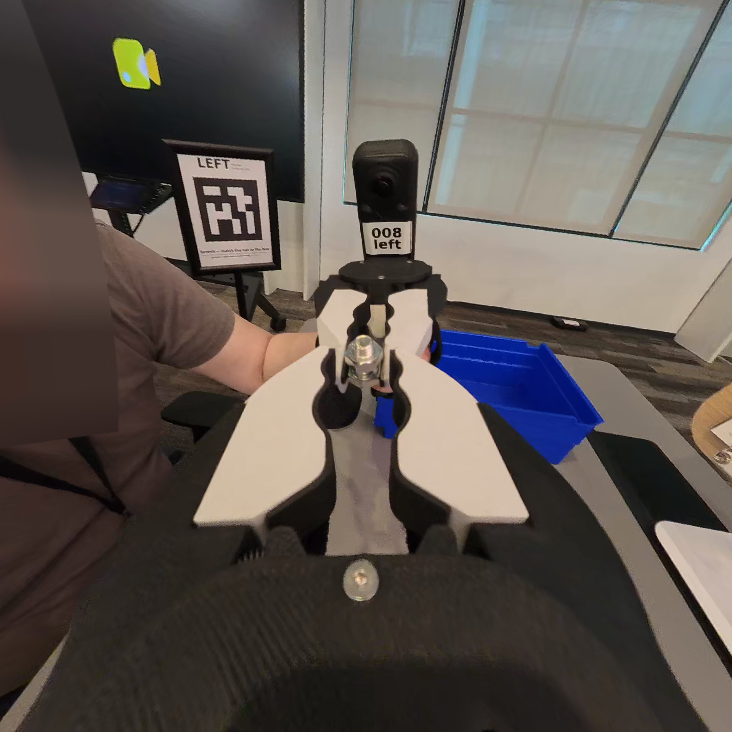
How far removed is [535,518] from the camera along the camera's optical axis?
2.49 inches

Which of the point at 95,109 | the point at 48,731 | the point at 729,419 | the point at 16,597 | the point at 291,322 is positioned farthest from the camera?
the point at 291,322

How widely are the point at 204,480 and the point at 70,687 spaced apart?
0.03m

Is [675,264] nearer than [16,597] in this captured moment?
No

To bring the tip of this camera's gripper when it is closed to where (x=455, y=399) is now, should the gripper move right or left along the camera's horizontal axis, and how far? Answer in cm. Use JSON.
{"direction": "right", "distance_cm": 2.9}

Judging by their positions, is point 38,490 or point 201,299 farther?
point 201,299

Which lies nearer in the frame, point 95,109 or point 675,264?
point 95,109

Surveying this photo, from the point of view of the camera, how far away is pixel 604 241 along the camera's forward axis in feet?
8.26

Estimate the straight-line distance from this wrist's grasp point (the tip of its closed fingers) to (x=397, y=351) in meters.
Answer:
0.03

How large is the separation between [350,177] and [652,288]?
2.77 meters

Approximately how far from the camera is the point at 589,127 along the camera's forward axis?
2.22 meters

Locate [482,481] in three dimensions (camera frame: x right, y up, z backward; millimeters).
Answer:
(27, -27, -71)

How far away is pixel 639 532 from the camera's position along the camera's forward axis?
38.2 cm

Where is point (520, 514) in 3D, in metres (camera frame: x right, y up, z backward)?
(0.032, -0.031, -0.064)

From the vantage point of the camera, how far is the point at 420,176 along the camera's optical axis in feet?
8.27

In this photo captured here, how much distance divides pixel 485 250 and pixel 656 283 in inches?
57.75

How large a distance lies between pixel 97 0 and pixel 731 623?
2173mm

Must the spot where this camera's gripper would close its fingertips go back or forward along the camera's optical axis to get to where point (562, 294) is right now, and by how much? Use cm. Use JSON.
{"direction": "forward", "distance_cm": 263.7}

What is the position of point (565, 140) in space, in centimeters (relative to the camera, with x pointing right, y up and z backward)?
(148.0, 167.8, -228.2)

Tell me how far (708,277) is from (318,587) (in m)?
3.85

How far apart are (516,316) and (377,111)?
2068 millimetres

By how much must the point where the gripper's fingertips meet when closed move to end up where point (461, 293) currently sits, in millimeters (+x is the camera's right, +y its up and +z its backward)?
(903, 682, -2765)

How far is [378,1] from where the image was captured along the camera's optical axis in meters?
2.05

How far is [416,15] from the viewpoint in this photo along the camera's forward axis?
6.749ft

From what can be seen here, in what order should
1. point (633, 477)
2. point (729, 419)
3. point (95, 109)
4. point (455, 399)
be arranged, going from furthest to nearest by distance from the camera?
point (95, 109) > point (633, 477) > point (729, 419) > point (455, 399)

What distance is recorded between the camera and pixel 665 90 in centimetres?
207.1

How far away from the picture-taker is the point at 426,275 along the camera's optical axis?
0.759 feet
